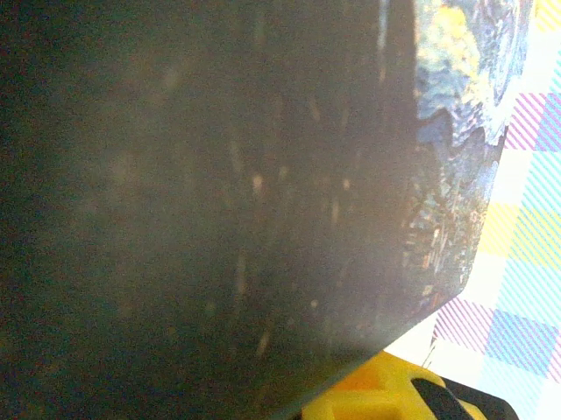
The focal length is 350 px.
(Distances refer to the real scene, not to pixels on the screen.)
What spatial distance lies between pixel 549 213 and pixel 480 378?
0.997 feet

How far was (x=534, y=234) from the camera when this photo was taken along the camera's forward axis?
53.8 centimetres

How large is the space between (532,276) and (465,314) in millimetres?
123

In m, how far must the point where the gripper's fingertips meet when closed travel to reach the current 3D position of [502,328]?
0.632

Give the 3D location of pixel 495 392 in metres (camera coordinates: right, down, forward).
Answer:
(0.377, 0.311, 0.583)

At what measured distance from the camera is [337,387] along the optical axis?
6.0 cm

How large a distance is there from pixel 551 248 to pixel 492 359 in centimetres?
21.3

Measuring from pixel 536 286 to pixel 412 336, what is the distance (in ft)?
0.841

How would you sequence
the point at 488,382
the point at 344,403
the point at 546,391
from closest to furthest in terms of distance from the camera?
the point at 344,403, the point at 546,391, the point at 488,382

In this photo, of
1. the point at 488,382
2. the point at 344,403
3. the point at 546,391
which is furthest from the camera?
the point at 488,382

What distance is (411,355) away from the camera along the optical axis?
47.8 cm

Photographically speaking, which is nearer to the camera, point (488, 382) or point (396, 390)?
point (396, 390)

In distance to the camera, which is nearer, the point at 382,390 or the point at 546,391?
the point at 382,390

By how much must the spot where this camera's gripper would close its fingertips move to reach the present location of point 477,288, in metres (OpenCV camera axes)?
(0.348, 0.098, 0.497)

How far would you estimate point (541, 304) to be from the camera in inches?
21.18

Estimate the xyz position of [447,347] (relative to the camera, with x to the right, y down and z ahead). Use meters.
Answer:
(0.315, 0.251, 0.624)

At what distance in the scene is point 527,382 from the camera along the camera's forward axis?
21.90 inches

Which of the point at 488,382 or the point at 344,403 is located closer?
the point at 344,403

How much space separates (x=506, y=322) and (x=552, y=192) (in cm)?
22.2

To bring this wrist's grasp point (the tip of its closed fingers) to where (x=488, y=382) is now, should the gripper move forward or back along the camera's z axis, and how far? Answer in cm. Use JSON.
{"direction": "forward", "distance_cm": 49.6}

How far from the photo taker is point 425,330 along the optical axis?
517 mm

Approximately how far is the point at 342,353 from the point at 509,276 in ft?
2.068

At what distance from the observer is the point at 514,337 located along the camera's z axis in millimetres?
562

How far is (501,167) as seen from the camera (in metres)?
0.557

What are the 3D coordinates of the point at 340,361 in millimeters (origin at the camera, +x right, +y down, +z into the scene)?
(12, 27, 61)

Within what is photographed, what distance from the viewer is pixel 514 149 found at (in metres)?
0.545
